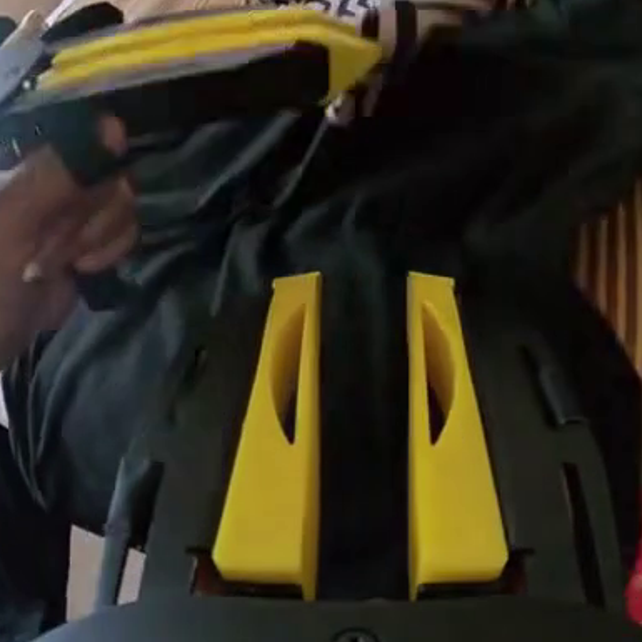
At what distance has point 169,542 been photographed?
0.064 m

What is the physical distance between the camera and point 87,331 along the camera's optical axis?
0.986ft

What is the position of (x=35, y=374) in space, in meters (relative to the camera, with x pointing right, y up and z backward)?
(-0.220, -0.043, -0.325)

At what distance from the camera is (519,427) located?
0.250 ft

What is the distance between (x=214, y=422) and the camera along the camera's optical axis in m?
0.082

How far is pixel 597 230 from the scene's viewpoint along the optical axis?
0.169m

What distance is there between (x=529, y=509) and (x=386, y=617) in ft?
0.096

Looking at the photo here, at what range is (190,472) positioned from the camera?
74 millimetres

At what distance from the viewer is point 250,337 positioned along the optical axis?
98 mm

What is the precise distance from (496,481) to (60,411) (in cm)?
32.1

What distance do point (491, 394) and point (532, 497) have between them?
0.022 metres

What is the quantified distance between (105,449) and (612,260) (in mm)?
302

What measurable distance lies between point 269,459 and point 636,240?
6.57 inches

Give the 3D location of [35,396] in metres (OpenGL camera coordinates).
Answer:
(-0.219, -0.059, -0.322)

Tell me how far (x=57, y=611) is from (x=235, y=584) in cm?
51.1

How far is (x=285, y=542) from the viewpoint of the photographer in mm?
64

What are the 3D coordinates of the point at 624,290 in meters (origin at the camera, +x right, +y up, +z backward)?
(0.117, 0.010, -0.157)

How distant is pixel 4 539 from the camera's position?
15.89 inches
